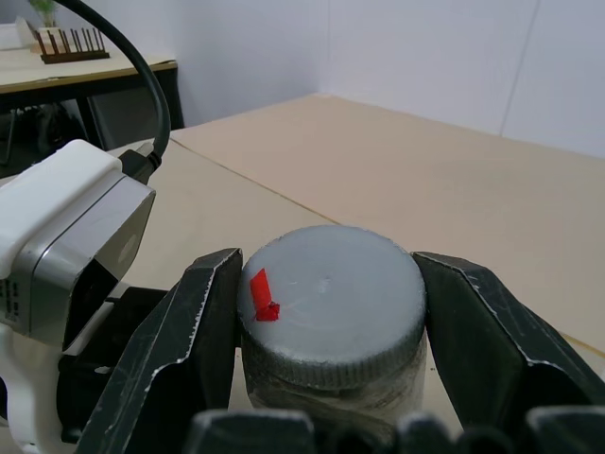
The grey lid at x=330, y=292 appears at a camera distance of 8.7cm.
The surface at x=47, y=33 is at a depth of 99.1cm.
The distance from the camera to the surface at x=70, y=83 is 89.1cm.
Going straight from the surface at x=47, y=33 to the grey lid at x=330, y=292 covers 125.3cm.
